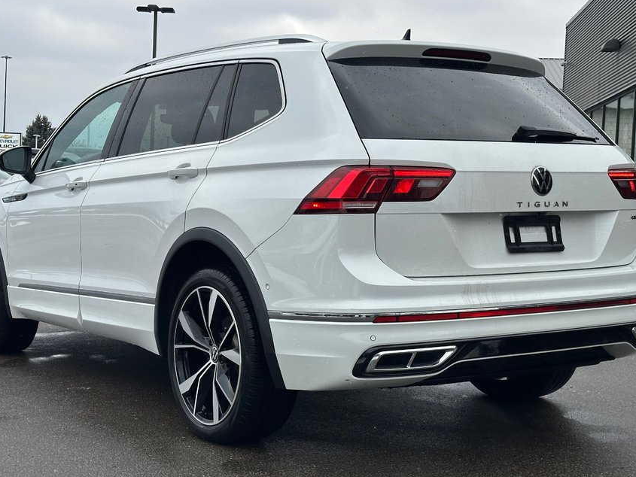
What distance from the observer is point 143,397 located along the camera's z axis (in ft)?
16.6

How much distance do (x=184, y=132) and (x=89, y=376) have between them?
203 centimetres

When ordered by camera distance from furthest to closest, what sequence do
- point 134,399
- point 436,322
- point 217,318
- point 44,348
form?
1. point 44,348
2. point 134,399
3. point 217,318
4. point 436,322

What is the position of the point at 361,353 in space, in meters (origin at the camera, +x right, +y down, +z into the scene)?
(0.16, 0.43, 3.28)

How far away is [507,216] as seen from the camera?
360cm

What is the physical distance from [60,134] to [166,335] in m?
2.02

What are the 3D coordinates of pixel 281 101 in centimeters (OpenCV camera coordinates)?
(-16, -59, 385)

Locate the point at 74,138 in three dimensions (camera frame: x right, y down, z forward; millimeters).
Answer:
(-1525, -628, 5549)

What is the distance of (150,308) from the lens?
4.38 meters

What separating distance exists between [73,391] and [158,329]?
1176mm

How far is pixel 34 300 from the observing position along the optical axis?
5.55 m

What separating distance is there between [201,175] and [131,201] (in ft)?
2.01

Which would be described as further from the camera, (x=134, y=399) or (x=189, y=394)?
(x=134, y=399)

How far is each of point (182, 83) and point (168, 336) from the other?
1.34 meters

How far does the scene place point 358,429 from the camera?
437cm

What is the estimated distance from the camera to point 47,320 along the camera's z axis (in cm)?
548

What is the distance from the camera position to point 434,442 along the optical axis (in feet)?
13.7

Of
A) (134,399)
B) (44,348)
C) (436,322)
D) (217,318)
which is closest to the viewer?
(436,322)

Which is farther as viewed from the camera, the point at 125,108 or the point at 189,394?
the point at 125,108

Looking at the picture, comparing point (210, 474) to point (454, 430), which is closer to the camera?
point (210, 474)

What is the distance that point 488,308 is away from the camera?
3.44 meters

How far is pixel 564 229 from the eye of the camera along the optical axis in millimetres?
3758

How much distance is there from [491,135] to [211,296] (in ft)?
4.61
